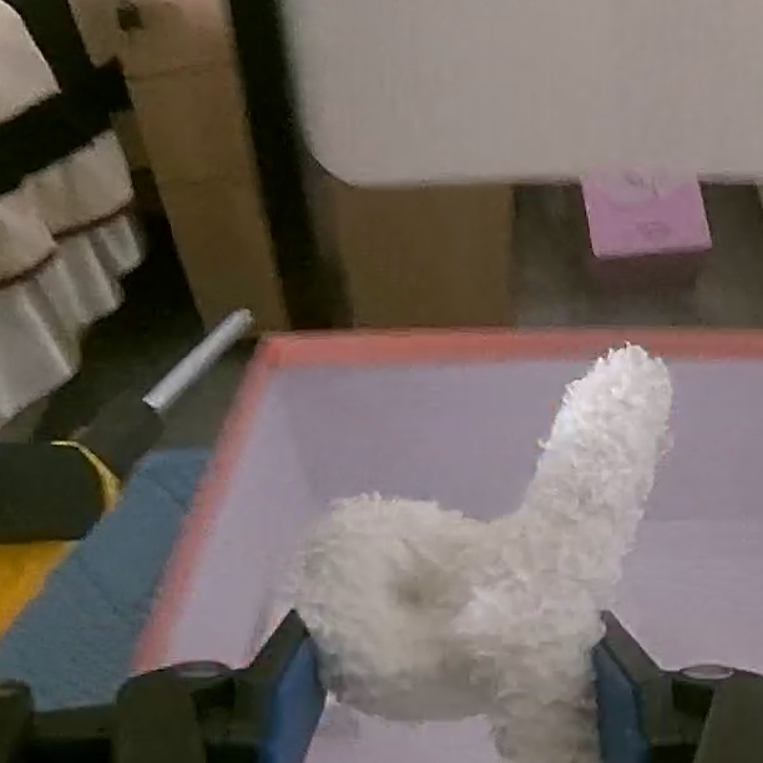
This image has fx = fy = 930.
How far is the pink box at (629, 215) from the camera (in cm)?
124.0
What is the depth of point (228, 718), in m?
0.094
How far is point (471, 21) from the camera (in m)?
0.342
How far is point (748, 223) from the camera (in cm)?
124.0
